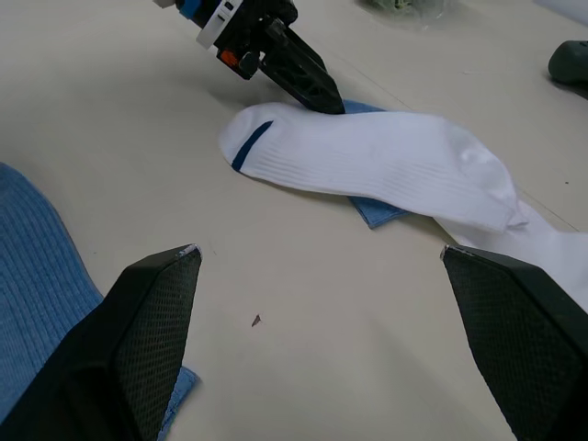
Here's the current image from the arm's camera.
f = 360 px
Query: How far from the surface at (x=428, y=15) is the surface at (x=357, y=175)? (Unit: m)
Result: 0.341 metres
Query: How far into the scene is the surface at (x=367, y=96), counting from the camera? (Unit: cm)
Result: 31.7 centimetres
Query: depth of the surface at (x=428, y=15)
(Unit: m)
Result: 0.450 metres
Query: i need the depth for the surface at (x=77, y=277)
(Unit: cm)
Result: 17.7 centimetres
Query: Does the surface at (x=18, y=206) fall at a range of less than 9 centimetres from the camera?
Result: no
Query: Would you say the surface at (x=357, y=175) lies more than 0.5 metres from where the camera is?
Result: no
